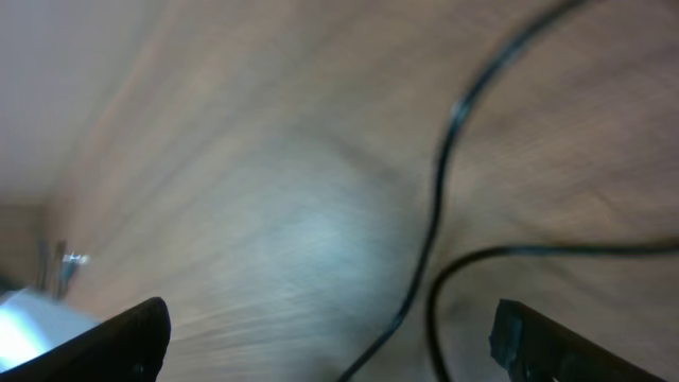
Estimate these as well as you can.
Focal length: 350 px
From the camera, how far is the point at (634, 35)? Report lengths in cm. 12.0
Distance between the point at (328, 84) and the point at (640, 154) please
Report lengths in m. 0.162
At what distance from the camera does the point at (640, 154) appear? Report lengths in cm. 11.5
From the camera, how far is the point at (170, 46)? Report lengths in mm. 420
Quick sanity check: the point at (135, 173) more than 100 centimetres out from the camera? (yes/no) No
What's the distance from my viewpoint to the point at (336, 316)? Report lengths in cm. 19.1
